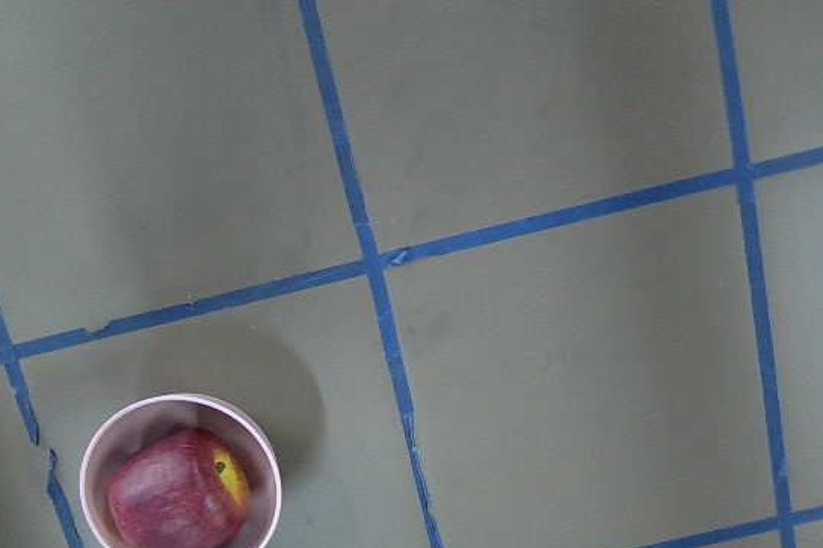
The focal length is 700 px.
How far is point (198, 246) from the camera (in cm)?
44.1
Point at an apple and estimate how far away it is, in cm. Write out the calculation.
Position in the image: (177, 489)
Edge pixels: (119, 535), (237, 465)
Span in pixels = √((237 - 119)² + (535 - 465)²) = 137 px
True span ≈ 8.0 cm
Distance = focal length · true span / span in pixels = 700 · 8.0 / 137 = 40.9 cm
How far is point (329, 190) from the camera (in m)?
0.434
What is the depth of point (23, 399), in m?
0.461
